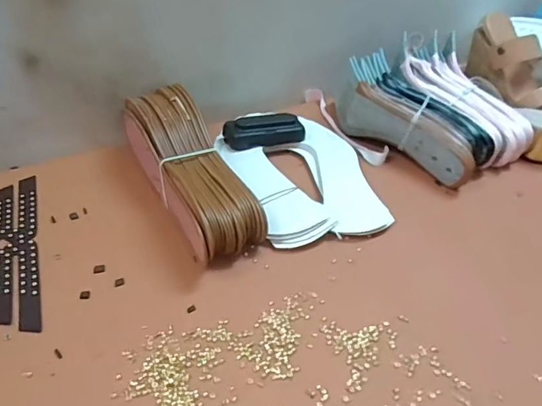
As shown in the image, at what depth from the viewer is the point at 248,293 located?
1.457 ft

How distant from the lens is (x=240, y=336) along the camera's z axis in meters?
0.407

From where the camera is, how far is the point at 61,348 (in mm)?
367

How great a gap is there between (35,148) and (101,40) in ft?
0.514

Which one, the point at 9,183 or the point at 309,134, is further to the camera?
the point at 309,134

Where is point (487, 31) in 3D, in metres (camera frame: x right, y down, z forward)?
(0.328, -0.264, 0.763)

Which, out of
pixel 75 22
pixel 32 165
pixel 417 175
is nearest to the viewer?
pixel 75 22

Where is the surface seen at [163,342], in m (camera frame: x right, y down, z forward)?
(-0.093, 0.122, 0.389)

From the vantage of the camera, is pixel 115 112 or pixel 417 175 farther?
pixel 417 175

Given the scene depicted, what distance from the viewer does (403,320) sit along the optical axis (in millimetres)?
444

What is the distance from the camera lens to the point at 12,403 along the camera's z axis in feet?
1.072

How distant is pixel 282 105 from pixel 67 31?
345 mm

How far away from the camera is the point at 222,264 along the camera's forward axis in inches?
18.34

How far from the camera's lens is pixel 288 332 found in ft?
1.369

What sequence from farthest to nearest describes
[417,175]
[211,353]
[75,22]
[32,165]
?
[417,175] → [32,165] → [75,22] → [211,353]

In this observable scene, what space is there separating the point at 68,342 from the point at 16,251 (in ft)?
0.394

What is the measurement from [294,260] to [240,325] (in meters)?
0.100

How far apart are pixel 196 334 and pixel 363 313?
0.522 feet

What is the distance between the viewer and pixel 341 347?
1.360 feet

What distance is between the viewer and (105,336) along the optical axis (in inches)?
15.12

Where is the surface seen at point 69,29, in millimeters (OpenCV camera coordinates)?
(-221, -191, 478)

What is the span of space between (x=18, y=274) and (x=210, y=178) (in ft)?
0.697

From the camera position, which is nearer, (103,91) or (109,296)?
(109,296)
